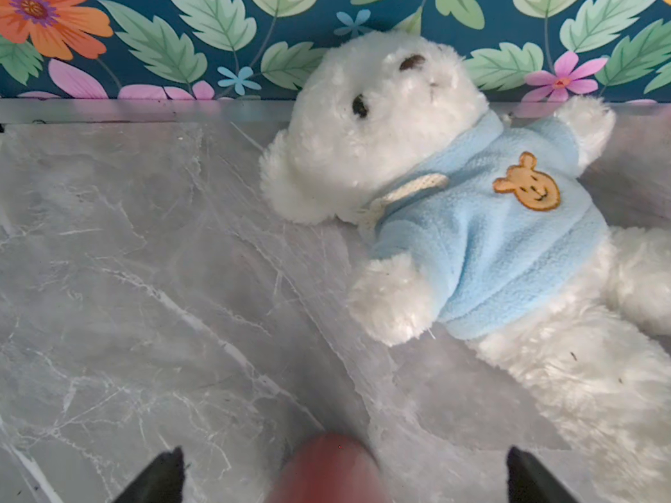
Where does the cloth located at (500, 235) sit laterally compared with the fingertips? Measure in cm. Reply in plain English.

Seen from the wrist camera, the cloth located at (500, 235) is offset from the fingertips by 7.1 cm right.

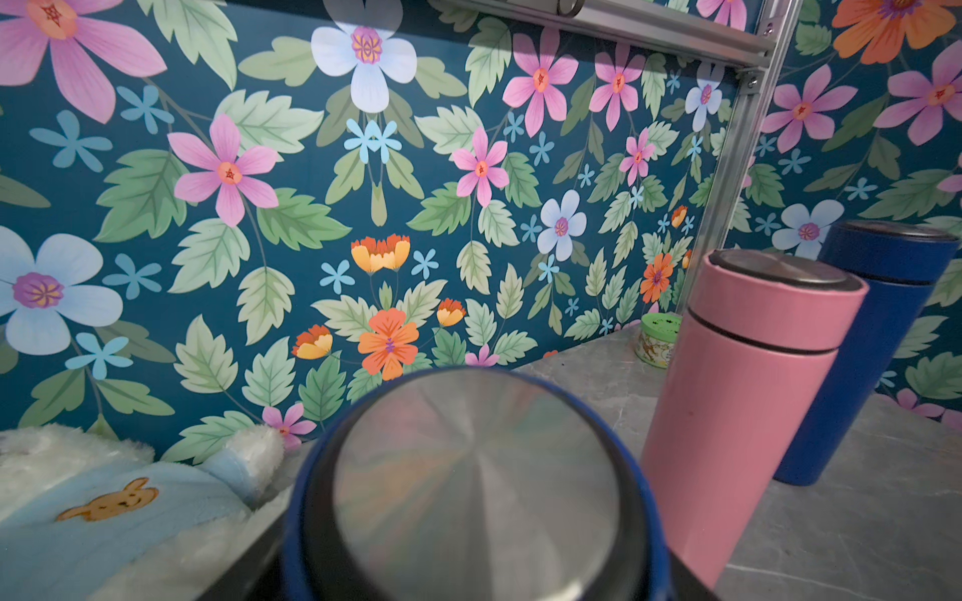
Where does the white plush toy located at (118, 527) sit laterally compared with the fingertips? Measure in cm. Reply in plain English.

Seen from the wrist camera, the white plush toy located at (118, 527) is offset from the fingertips by 18.2 cm left.

